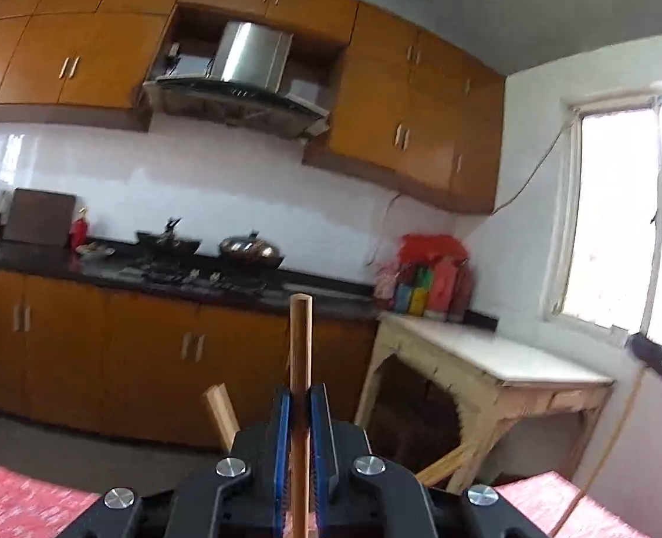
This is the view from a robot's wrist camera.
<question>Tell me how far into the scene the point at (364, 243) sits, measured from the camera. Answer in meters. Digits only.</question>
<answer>2.11</answer>
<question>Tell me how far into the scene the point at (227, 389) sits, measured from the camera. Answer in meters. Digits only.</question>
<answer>1.36</answer>
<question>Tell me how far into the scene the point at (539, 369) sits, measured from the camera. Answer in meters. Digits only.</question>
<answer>1.00</answer>
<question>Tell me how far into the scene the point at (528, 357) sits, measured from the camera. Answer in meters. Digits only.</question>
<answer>1.17</answer>
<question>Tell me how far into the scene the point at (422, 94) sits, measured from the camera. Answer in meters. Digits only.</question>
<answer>1.75</answer>
